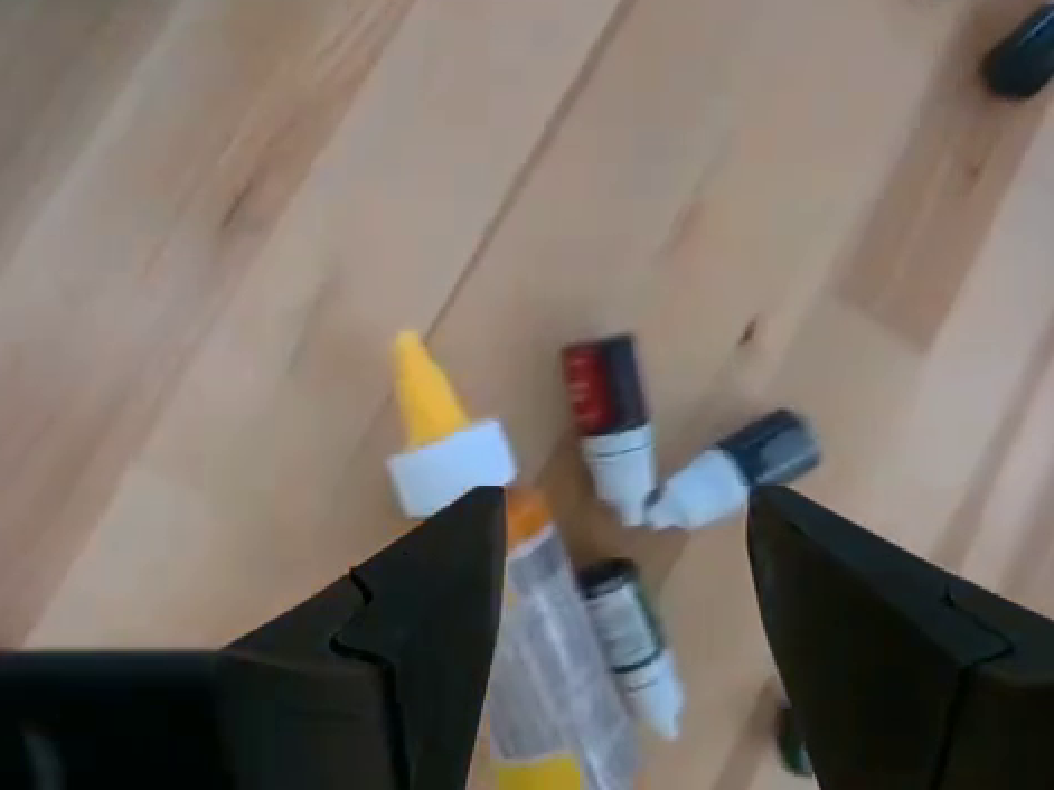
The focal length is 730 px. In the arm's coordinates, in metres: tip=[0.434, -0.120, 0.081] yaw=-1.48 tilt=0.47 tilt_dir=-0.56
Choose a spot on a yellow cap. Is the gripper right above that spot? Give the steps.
Yellow cap: at (435, 417)
Going straight down, the gripper lands at: (536, 482)
Offset right in the image ≈ -0.023 m
Offset up in the image ≈ 0.015 m
Image right, in the arm's axes = (cos(yaw), sin(yaw)) = (cos(-1.48), sin(-1.48)) = (0.091, -0.996)
Image up, in the arm's axes = (-sin(yaw), cos(yaw)) = (0.996, 0.091)
Move = offset right × image right + offset up × image up = -0.023 × (0.091, -0.996) + 0.015 × (0.996, 0.091) = (0.013, 0.024) m
Goal = tip + move = (0.434, -0.120) + (0.013, 0.024) = (0.447, -0.096) m
Distance to move = √(0.013² + 0.024²) = 0.027 m
Lined up (within 0.02 m)? 0.027 ≥ 0.02, so no
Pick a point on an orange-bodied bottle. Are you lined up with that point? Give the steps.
Orange-bodied bottle: at (558, 723)
Going straight down, the gripper lands at: (536, 482)
Offset right in the image ≈ 0.003 m
Offset up in the image ≈ -0.054 m
Image right, in the arm's axes = (cos(yaw), sin(yaw)) = (cos(-1.48), sin(-1.48)) = (0.091, -0.996)
Image up, in the arm's axes = (-sin(yaw), cos(yaw)) = (0.996, 0.091)
Move = offset right × image right + offset up × image up = 0.003 × (0.091, -0.996) + (-0.054) × (0.996, 0.091) = (-0.054, -0.008) m
Goal = tip + move = (0.434, -0.120) + (-0.054, -0.008) = (0.380, -0.128) m
Distance to move = √((-0.054)² + (-0.008)²) = 0.055 m
Lined up (within 0.02 m)? 0.055 ≥ 0.02, so no
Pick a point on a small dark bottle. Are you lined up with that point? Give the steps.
Small dark bottle: at (1032, 54)
Going straight down, the gripper lands at: (536, 482)
Offset right in the image ≈ 0.153 m
Offset up in the image ≈ 0.121 m
Image right, in the arm's axes = (cos(yaw), sin(yaw)) = (cos(-1.48), sin(-1.48)) = (0.091, -0.996)
Image up, in the arm's axes = (-sin(yaw), cos(yaw)) = (0.996, 0.091)
Move = offset right × image right + offset up × image up = 0.153 × (0.091, -0.996) + 0.121 × (0.996, 0.091) = (0.134, -0.141) m
Goal = tip + move = (0.434, -0.120) + (0.134, -0.141) = (0.568, -0.261) m
Distance to move = √(0.134² + (-0.141)²) = 0.195 m
Lined up (within 0.02 m)? 0.195 ≥ 0.02, so no
